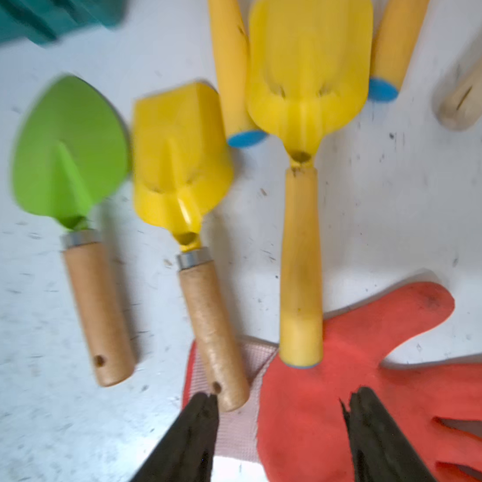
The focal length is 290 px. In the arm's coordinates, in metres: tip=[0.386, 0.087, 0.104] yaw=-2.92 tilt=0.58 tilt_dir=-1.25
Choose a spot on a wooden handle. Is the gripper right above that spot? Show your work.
Wooden handle: at (467, 102)
Spot straight below the gripper: (286, 354)
Error right in the image ≈ 0.105 m
Error up in the image ≈ 0.133 m
Image right, in the arm's axes = (cos(yaw), sin(yaw)) = (cos(-2.92), sin(-2.92)) = (-0.976, -0.220)
Image up, in the arm's axes = (-sin(yaw), cos(yaw)) = (0.220, -0.976)
Move = error right × image right + error up × image up = 0.105 × (-0.976, -0.220) + 0.133 × (0.220, -0.976) = (-0.073, -0.153) m
Target = tip + move = (0.386, 0.087) + (-0.073, -0.153) = (0.313, -0.066) m
Length of the move = √((-0.073)² + (-0.153)²) = 0.170 m
Lined up (within 0.02 m)? 0.170 ≥ 0.02, so no
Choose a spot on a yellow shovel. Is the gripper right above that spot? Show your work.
Yellow shovel: at (183, 173)
Spot straight below the gripper: (286, 354)
Error right in the image ≈ -0.060 m
Error up in the image ≈ 0.096 m
Image right, in the arm's axes = (cos(yaw), sin(yaw)) = (cos(-2.92), sin(-2.92)) = (-0.976, -0.220)
Image up, in the arm's axes = (-sin(yaw), cos(yaw)) = (0.220, -0.976)
Move = error right × image right + error up × image up = -0.060 × (-0.976, -0.220) + 0.096 × (0.220, -0.976) = (0.080, -0.080) m
Target = tip + move = (0.386, 0.087) + (0.080, -0.080) = (0.466, 0.007) m
Length of the move = √(0.080² + (-0.080)²) = 0.113 m
Lined up (within 0.02 m)? 0.113 ≥ 0.02, so no
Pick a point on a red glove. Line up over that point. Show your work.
Red glove: at (473, 392)
Spot straight below the gripper: (286, 354)
Error right in the image ≈ 0.107 m
Error up in the image ≈ -0.022 m
Image right, in the arm's axes = (cos(yaw), sin(yaw)) = (cos(-2.92), sin(-2.92)) = (-0.976, -0.220)
Image up, in the arm's axes = (-sin(yaw), cos(yaw)) = (0.220, -0.976)
Move = error right × image right + error up × image up = 0.107 × (-0.976, -0.220) + (-0.022) × (0.220, -0.976) = (-0.109, -0.002) m
Target = tip + move = (0.386, 0.087) + (-0.109, -0.002) = (0.277, 0.085) m
Length of the move = √((-0.109)² + (-0.002)²) = 0.109 m
Lined up before moving (within 0.02 m)? 0.109 ≥ 0.02, so no
